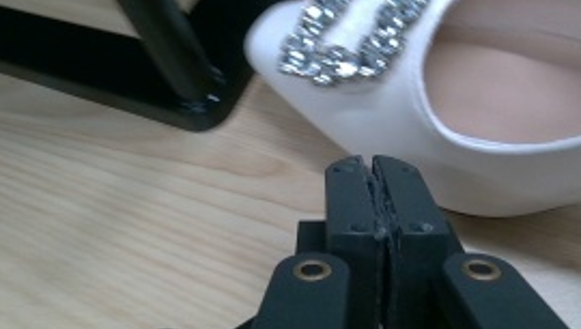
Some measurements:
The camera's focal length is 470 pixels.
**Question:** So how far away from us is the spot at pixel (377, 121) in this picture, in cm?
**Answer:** approximately 13 centimeters

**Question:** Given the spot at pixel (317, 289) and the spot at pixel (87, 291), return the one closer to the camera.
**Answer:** the spot at pixel (317, 289)

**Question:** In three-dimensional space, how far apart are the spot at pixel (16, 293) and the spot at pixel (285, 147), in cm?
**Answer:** approximately 10 centimeters

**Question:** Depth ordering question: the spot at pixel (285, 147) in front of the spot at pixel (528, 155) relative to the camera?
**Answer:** no

